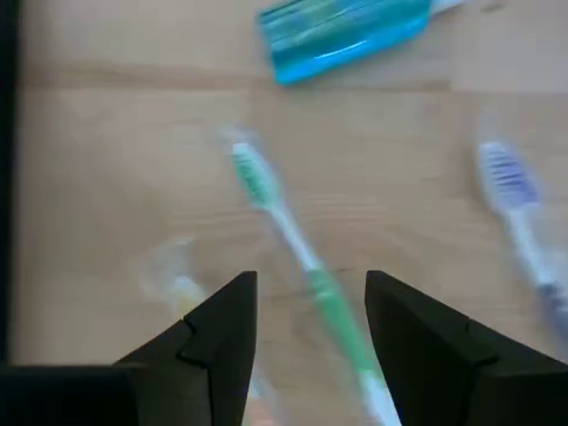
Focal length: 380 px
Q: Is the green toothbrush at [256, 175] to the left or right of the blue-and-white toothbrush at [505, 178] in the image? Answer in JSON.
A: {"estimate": "left"}
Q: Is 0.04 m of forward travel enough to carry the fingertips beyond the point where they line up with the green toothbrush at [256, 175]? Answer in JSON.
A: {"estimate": false}
